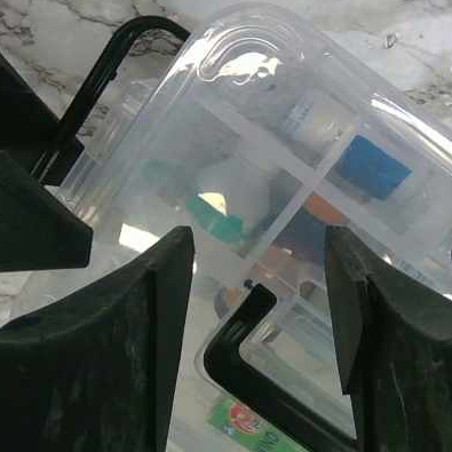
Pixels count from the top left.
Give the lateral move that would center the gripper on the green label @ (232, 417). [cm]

Should be 1.2 centimetres left.

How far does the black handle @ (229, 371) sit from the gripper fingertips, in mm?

I'd put it at 55 millimetres.

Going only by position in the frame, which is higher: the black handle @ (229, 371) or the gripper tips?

In the frame, the gripper tips appear higher than the black handle @ (229, 371).

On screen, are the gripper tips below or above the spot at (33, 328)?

The gripper tips appear above the spot at (33, 328) in the frame.

